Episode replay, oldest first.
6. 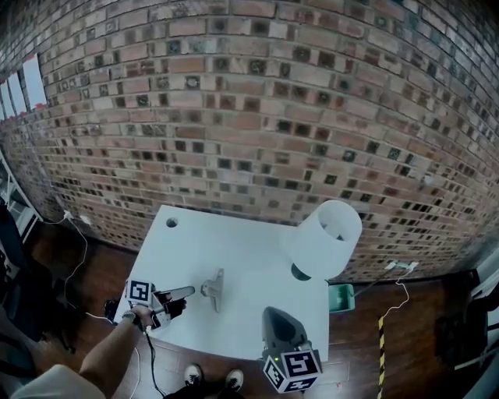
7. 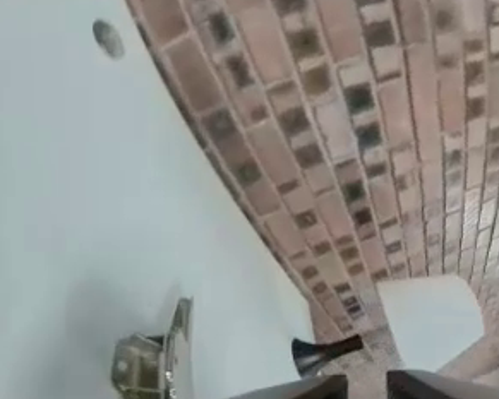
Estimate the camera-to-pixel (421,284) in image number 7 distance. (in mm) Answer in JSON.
{"value_mm": 355}
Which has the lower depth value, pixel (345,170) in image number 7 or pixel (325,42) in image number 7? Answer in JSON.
{"value": "pixel (325,42) in image number 7"}
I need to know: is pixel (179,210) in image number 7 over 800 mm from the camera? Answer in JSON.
{"value": false}
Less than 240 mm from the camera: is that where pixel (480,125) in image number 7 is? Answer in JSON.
{"value": false}
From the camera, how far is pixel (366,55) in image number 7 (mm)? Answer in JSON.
{"value_mm": 367}
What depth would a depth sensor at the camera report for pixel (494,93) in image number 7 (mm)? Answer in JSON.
{"value_mm": 346}
